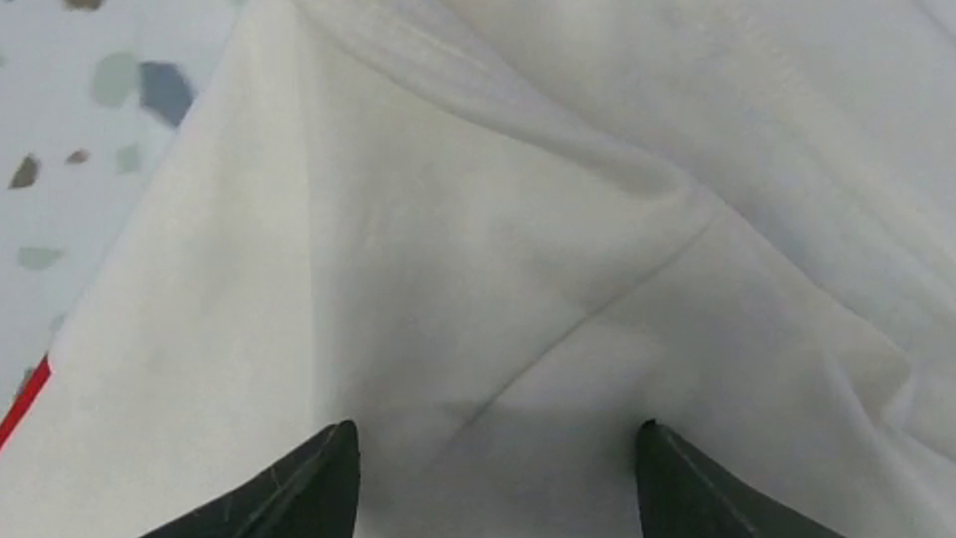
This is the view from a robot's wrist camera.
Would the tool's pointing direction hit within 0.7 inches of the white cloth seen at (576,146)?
No
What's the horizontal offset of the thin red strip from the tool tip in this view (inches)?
Left by 4.4 inches
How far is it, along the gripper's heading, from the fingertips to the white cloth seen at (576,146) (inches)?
Approx. 1.4 inches
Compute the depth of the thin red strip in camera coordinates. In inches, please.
Approx. 7.4 inches
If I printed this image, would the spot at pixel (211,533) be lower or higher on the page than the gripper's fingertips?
Lower
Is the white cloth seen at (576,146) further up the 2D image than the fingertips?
Yes
